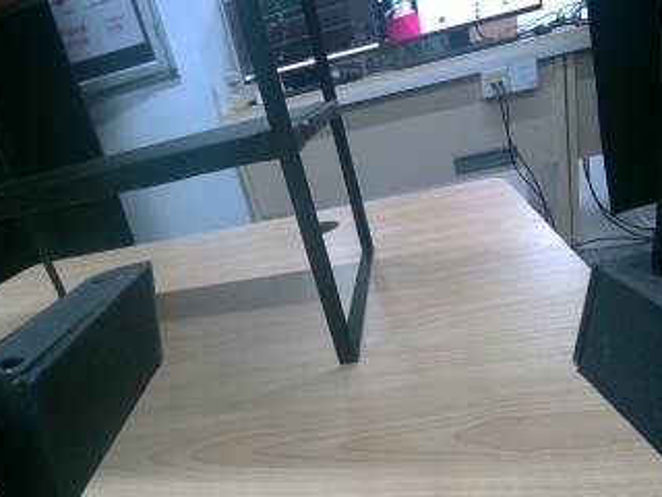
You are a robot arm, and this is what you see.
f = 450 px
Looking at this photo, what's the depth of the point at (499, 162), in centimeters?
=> ~161.7 cm
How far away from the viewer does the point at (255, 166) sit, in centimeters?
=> ~176.8 cm
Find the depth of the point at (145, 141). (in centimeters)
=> ~178.9 cm
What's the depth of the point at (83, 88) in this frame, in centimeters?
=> ~170.0 cm
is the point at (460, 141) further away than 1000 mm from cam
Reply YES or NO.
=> YES
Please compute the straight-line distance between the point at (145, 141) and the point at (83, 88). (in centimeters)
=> ~29.1 cm
